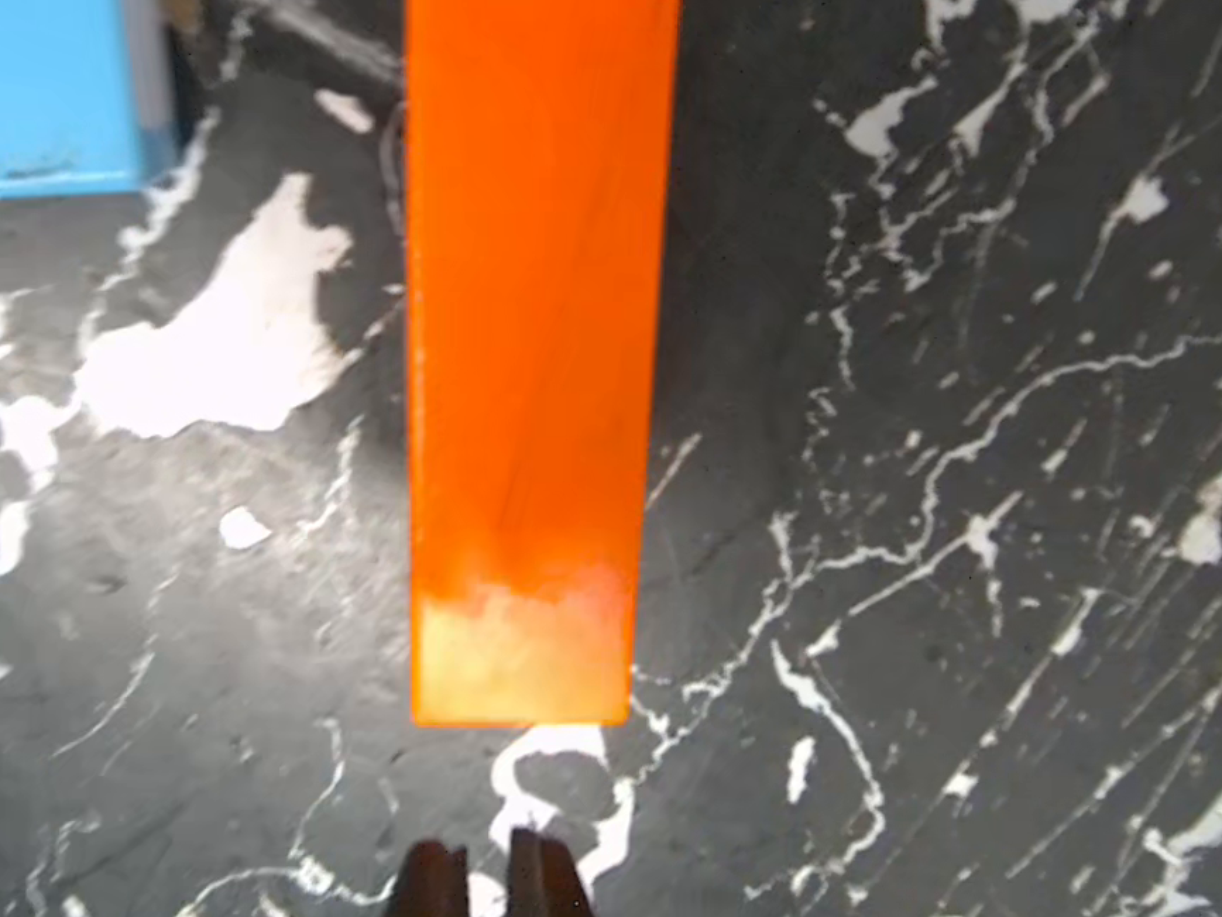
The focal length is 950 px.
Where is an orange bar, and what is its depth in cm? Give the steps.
Location: (538, 44)
Edges: (409, 339), (654, 344)
Size in the image = sqrt((654 - 409)**2 + (344 - 339)**2) = 245 px
Physical size ~ 2.8 cm
Depth = focal length * physical size / size in the image = 950 * 2.8 / 245 = 10.9 cm
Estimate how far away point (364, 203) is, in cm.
11.9
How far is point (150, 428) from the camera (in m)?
0.128
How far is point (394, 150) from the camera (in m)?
0.117
